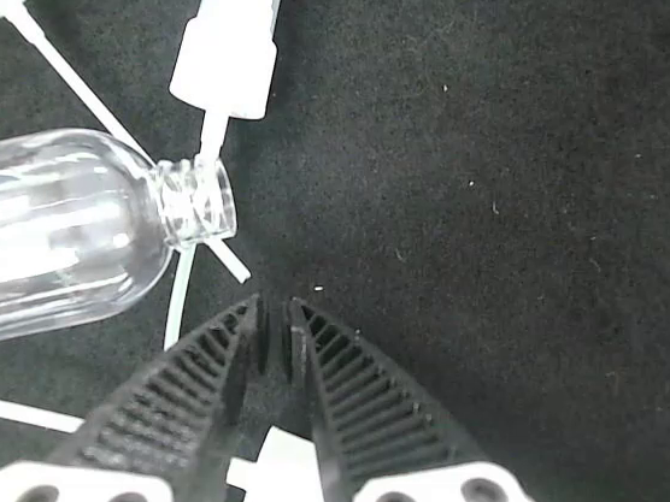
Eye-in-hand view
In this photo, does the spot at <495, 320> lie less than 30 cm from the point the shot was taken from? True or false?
true
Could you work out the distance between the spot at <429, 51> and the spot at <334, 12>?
approx. 2.9 cm
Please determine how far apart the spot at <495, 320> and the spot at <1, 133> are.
approx. 15.2 cm
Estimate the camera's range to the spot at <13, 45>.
approx. 15.4 cm
